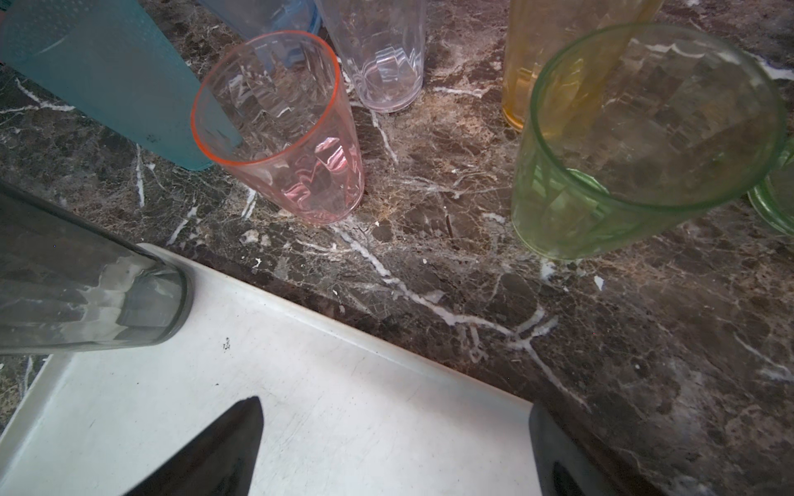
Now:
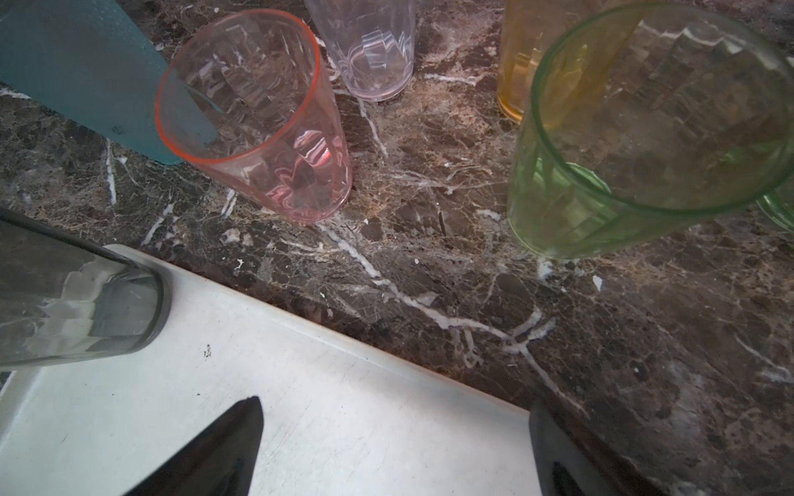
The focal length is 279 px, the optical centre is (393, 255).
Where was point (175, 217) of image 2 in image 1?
[198, 219]
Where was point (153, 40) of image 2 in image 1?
[182, 57]
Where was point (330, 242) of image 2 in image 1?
[343, 242]
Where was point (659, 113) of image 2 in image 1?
[652, 121]
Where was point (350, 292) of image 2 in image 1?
[361, 290]
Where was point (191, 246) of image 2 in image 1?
[213, 246]
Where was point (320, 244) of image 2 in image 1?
[334, 245]
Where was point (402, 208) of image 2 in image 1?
[412, 211]
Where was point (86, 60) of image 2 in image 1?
[130, 76]
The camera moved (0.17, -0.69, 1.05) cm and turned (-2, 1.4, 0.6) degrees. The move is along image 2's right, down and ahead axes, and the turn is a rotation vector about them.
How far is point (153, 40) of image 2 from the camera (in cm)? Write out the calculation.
In image 1: (182, 57)
Lens distortion: small, but non-square pixels can throw off triangulation
Depth ≈ 29.5 cm
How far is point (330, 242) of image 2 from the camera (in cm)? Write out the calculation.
In image 1: (343, 242)
Lens distortion: small
Without the rotation = (343, 242) rotated by (2, -1.4, -0.6) degrees = (336, 233)
Shift in y = 233 - 242 = -9 px, too small to triangulate
Depth ≈ 20.2 cm
